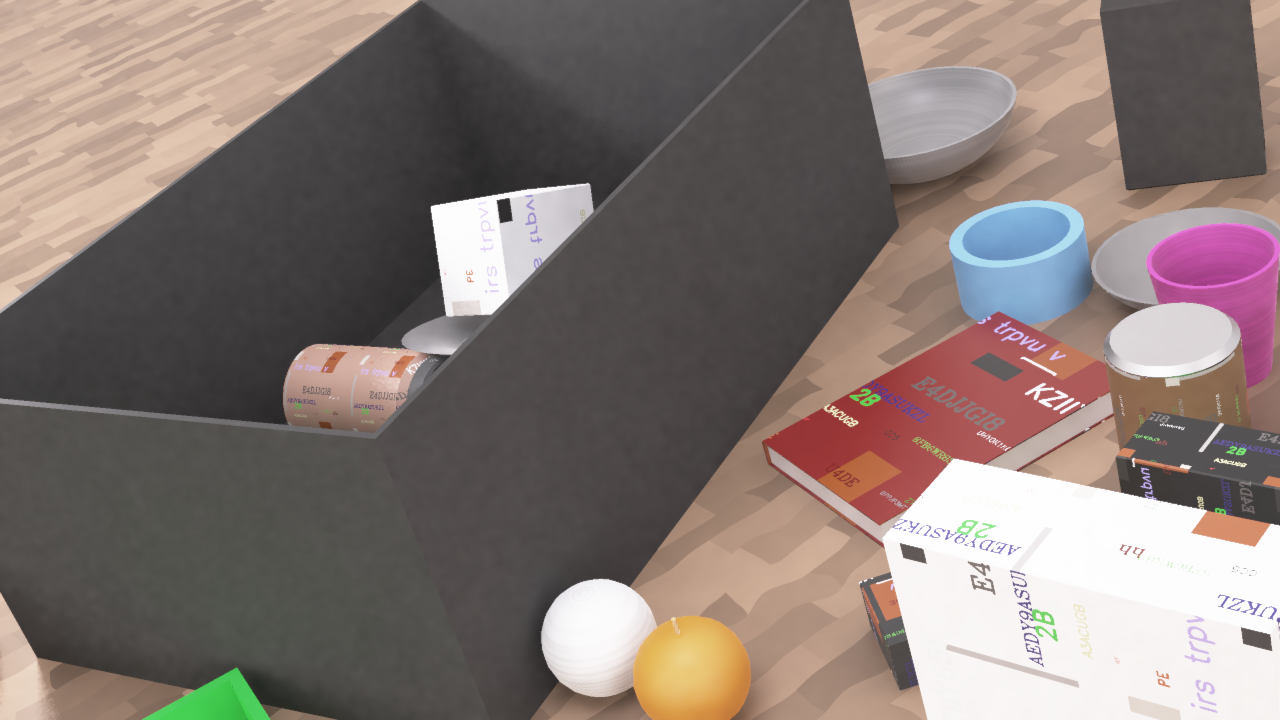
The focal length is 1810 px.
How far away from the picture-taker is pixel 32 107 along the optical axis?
2362 millimetres

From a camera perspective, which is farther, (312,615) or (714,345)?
(714,345)

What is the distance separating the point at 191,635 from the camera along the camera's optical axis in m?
1.121

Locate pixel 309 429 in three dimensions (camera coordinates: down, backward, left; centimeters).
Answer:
(3.6, -94.6, 17.3)

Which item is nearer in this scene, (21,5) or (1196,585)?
(1196,585)

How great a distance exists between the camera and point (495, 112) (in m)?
1.573

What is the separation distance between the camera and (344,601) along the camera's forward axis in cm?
101.7

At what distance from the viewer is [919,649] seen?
30.23 inches

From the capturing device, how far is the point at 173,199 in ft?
4.326

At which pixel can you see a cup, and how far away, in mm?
[1223,264], 1153 mm

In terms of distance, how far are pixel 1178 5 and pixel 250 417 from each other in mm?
755

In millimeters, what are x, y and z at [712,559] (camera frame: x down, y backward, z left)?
(125, -1130, -45)

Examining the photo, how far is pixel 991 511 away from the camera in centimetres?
73.7

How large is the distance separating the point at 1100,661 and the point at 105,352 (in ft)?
2.643

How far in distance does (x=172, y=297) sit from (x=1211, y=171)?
0.779 m

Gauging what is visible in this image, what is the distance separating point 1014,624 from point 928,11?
1191 millimetres

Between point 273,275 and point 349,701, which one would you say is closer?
point 349,701

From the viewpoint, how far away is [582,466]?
3.537 feet
